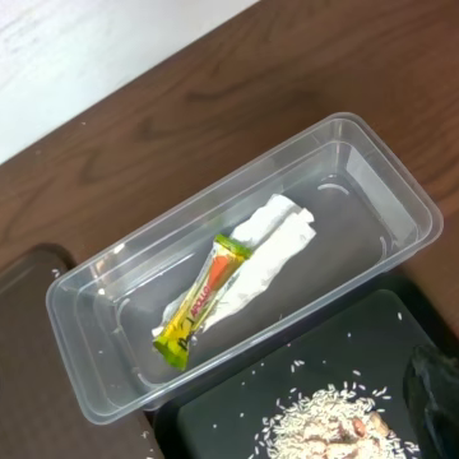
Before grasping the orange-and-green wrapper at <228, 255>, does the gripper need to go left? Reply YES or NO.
NO.
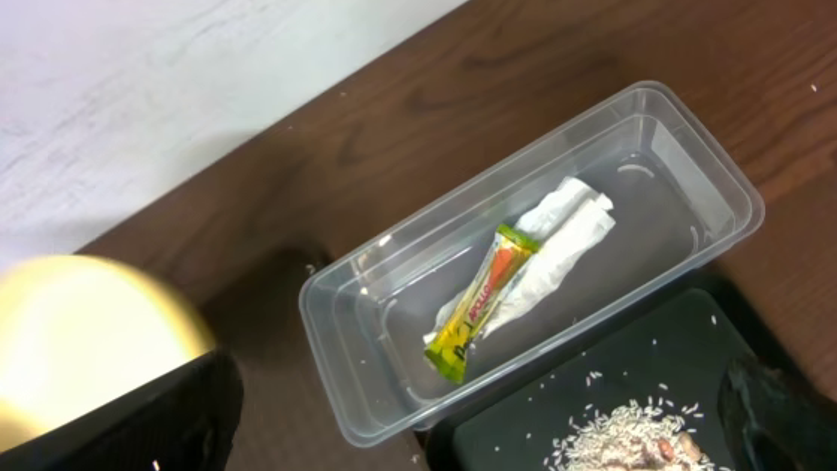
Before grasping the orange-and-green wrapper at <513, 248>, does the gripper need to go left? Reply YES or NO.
NO.
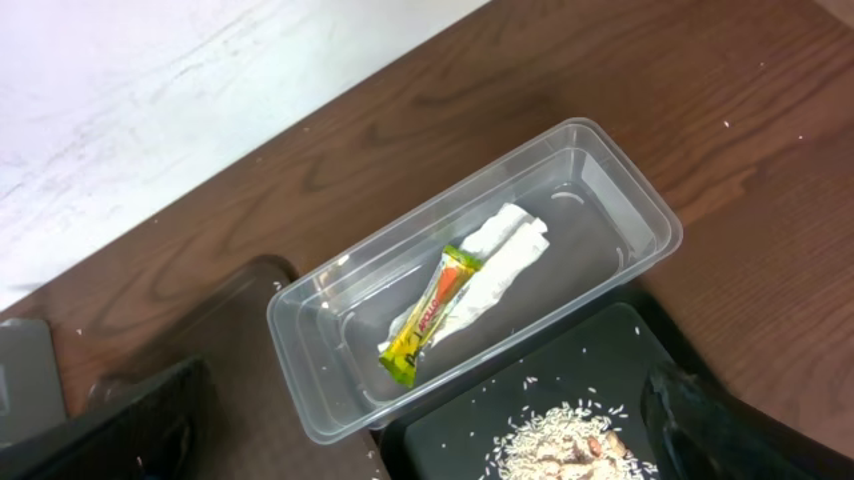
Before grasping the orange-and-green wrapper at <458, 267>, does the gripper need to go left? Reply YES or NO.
NO.
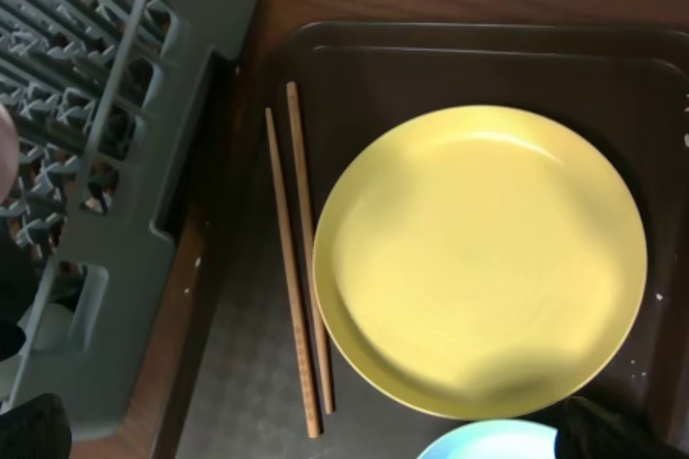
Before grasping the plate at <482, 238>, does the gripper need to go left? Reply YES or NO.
NO.
